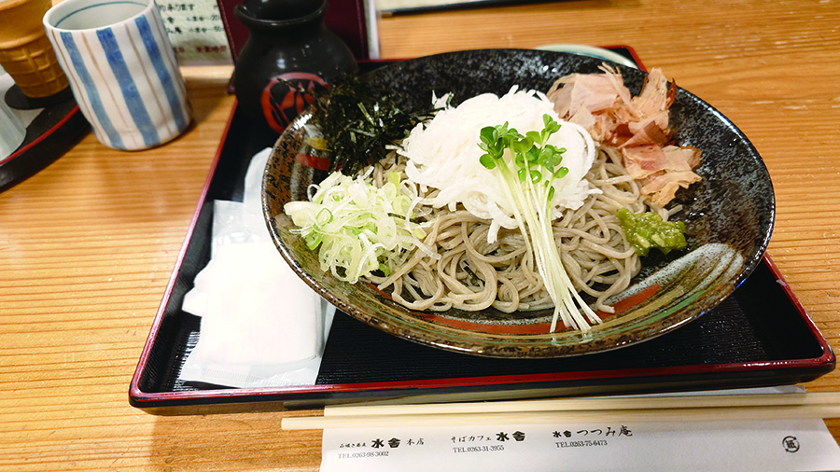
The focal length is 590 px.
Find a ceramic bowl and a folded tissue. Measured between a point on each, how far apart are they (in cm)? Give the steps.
Ceramic bowl: pixel (651, 292), depth ≈ 27.4 cm
Folded tissue: pixel (253, 304), depth ≈ 29.4 cm
Difference across the image ≈ 19.2 cm
Depth difference = 29.4 - 27.4 = 2.0 cm
Total distance = √(difference across the image² + depth difference²) = √(19.2² + 2.0²) = 19.3 cm
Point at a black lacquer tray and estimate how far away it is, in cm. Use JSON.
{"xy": [431, 372], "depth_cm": 27.6}
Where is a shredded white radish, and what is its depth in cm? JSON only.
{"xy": [461, 154], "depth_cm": 31.3}
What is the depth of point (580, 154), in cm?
31.4
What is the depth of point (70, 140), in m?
0.432
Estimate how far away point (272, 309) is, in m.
0.292
